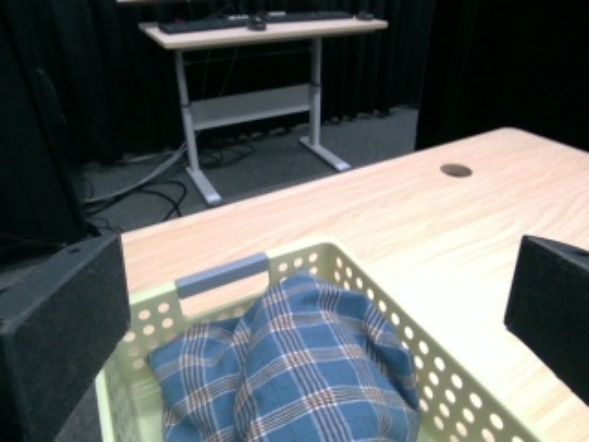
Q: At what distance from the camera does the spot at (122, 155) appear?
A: 7.5ft
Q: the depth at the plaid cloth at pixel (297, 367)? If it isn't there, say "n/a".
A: 0.8ft
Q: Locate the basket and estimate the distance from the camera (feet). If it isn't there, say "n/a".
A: (453, 391), 0.9ft
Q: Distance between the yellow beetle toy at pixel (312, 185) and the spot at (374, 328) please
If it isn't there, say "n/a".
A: n/a
